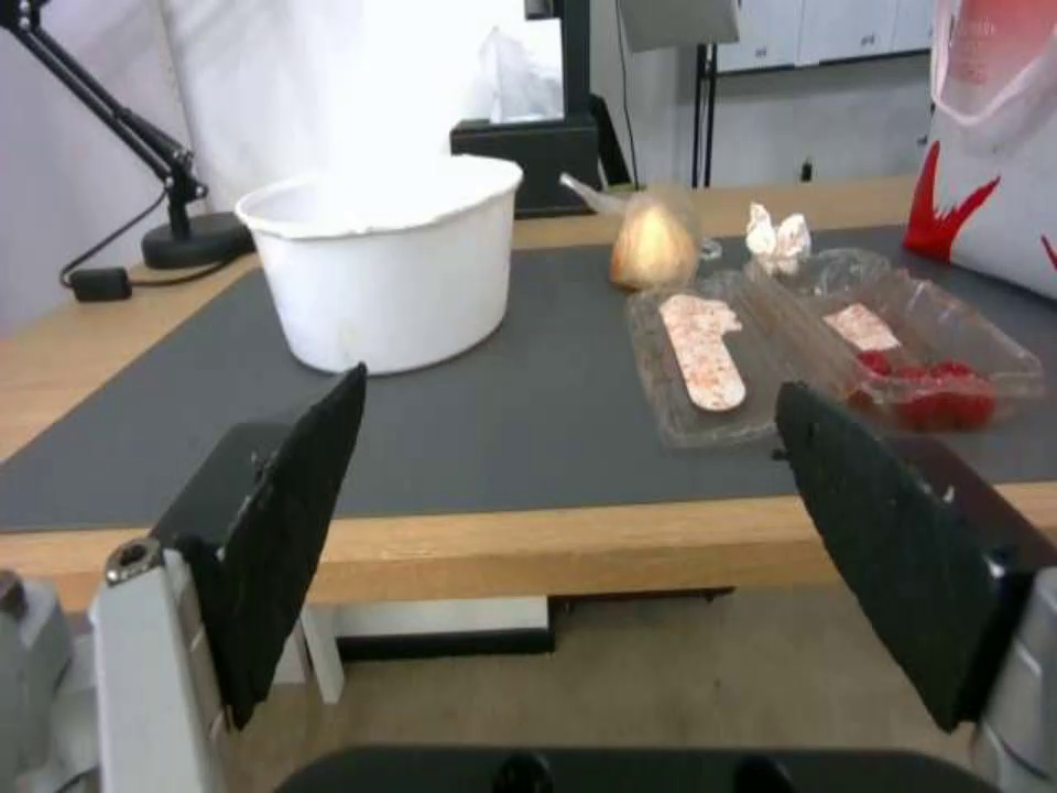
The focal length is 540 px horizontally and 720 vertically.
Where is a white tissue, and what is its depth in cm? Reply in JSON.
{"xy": [780, 249], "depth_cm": 49.6}
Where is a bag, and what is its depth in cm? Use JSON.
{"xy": [985, 196], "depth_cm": 42.8}
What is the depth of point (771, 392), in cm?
33.6
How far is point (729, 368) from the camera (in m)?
0.353
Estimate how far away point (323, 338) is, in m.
0.378
